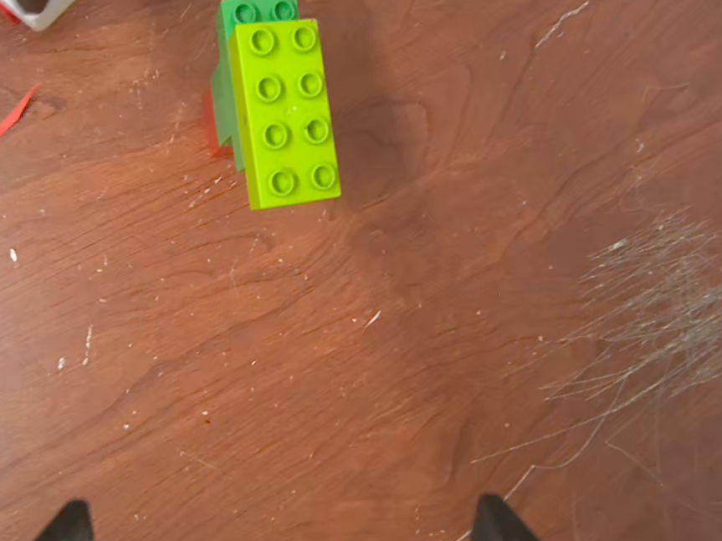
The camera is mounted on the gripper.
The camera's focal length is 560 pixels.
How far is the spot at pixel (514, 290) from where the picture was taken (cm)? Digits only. 37.7
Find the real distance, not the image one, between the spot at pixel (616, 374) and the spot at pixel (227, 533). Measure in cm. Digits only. 26.9
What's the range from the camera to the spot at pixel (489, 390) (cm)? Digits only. 37.6
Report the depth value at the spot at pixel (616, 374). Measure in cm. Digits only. 41.2
